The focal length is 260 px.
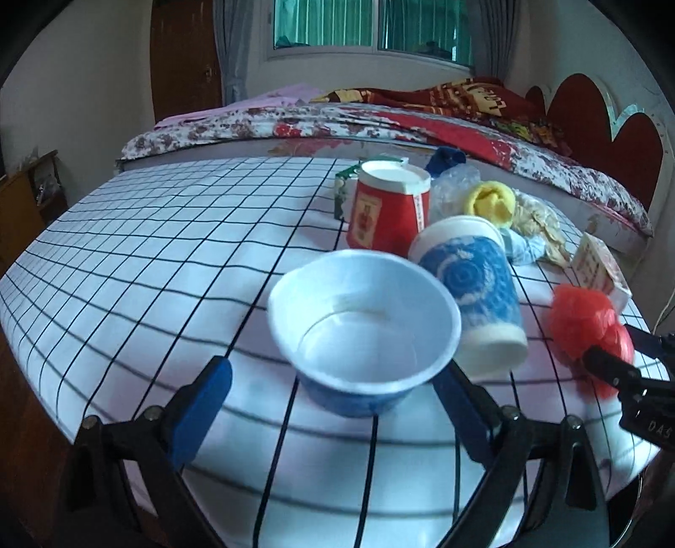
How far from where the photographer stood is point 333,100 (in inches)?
40.47

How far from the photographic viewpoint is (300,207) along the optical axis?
296mm

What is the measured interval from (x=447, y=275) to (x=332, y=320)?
72 mm

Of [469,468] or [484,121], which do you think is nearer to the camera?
[469,468]

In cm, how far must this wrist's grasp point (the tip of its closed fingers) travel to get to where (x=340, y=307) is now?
3.3

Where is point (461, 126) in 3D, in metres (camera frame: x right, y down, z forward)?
(0.332, -0.402, 0.491)

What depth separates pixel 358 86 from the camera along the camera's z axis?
4.715 ft

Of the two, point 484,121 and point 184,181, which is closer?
point 184,181

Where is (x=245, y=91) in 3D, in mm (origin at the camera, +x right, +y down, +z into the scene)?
(-655, -1537, 1520)

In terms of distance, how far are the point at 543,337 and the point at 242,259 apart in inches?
10.41

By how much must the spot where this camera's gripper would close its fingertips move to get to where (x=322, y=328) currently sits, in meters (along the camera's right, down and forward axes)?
(-0.004, -0.010, 0.021)

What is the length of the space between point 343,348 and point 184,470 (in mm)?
114

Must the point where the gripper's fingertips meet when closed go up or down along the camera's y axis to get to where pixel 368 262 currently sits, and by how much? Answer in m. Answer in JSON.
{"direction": "up", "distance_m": 0.048}

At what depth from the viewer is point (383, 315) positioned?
0.494 ft

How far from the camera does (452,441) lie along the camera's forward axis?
106 millimetres

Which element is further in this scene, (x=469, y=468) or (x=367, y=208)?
(x=367, y=208)

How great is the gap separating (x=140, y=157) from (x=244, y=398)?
0.812m

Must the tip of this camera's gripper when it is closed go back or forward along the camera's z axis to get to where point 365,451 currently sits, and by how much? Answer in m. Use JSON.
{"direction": "back", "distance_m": 0.024}

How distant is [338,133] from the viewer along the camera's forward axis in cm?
47.7

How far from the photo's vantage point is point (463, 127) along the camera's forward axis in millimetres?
490

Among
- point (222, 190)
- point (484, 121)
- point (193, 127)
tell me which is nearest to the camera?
point (222, 190)

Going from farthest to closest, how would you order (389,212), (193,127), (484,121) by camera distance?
(484,121), (193,127), (389,212)

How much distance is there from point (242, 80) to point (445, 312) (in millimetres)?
2202

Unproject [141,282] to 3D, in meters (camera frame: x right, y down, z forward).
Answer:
(-0.173, -0.004, 0.193)

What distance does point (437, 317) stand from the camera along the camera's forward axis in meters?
0.118

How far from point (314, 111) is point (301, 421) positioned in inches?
23.09

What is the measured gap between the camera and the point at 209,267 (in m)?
0.210
